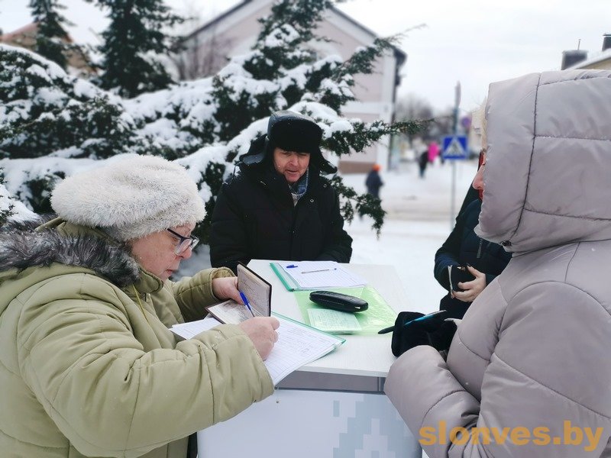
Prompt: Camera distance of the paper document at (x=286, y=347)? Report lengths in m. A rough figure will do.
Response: 1.12

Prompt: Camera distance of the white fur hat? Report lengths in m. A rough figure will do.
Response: 1.06

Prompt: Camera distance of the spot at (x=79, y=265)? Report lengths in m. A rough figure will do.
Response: 1.01

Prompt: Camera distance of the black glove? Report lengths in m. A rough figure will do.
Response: 1.11

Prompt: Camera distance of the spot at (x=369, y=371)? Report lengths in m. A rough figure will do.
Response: 1.07

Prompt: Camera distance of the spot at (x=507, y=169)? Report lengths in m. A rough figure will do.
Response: 0.89

